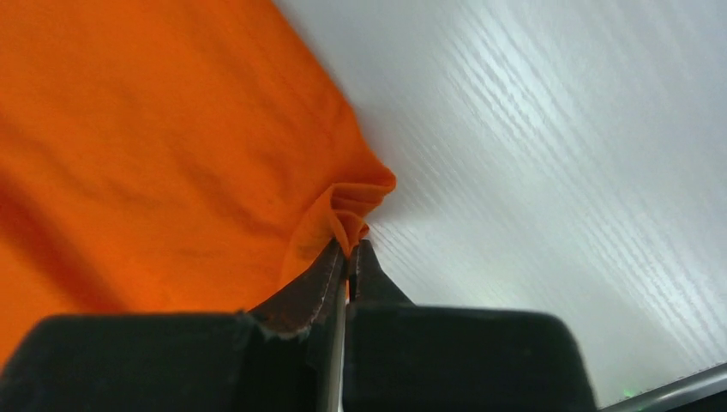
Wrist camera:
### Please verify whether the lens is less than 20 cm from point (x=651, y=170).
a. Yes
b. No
a

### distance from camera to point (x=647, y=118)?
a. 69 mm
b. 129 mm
b

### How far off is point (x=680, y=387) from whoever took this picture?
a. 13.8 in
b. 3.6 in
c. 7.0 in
c

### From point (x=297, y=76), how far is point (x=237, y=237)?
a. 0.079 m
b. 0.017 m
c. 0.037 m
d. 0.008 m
a

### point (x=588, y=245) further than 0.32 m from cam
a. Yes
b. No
b

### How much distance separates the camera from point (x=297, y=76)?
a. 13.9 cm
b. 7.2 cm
a

